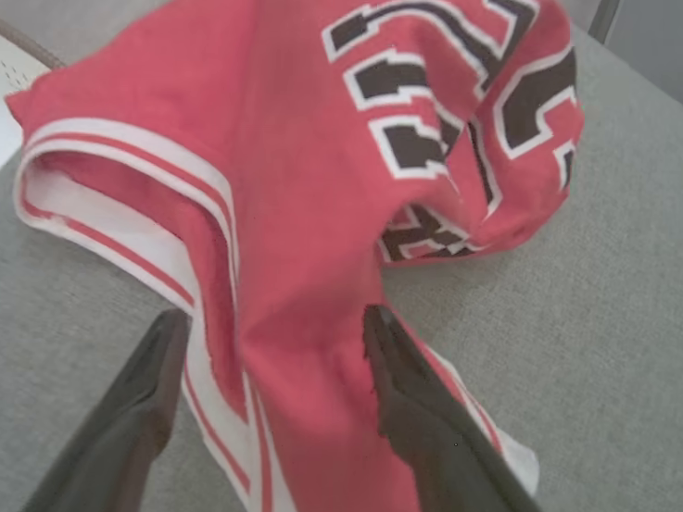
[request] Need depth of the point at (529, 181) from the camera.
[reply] 148 mm
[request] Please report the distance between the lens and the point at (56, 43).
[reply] 554 mm
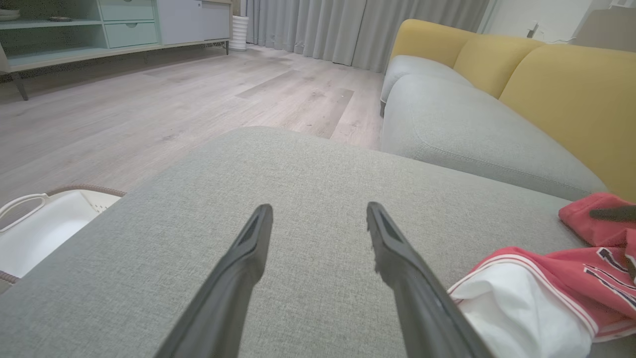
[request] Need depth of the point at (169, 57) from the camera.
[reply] 2158 mm
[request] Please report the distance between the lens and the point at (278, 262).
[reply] 212 mm
